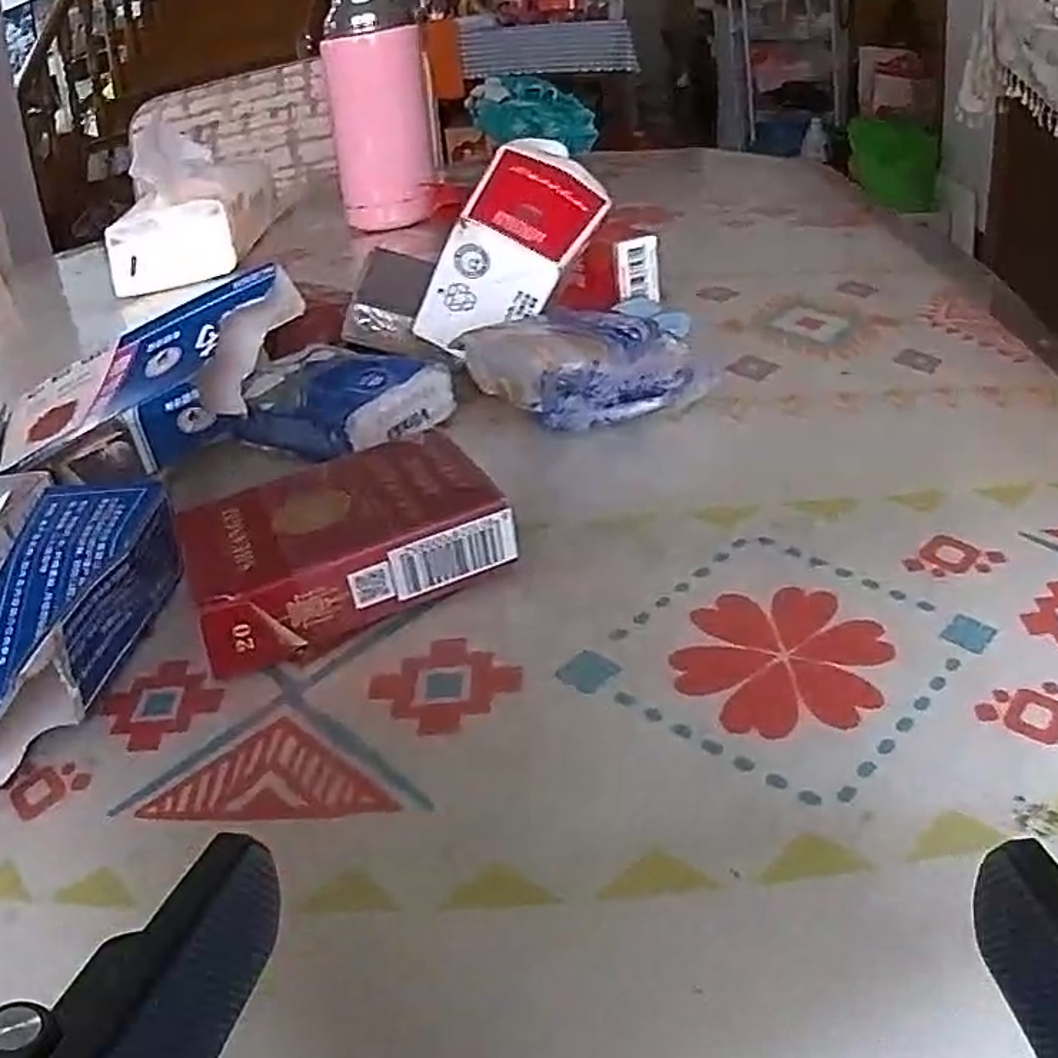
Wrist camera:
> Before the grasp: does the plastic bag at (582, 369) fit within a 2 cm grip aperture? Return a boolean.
False
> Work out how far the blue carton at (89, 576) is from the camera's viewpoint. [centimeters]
Roughly 20.0 cm from the viewpoint.
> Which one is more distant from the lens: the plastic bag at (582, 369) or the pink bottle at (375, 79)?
The pink bottle is farther.
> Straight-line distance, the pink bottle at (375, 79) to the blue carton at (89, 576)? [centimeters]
About 43.8 cm apart.
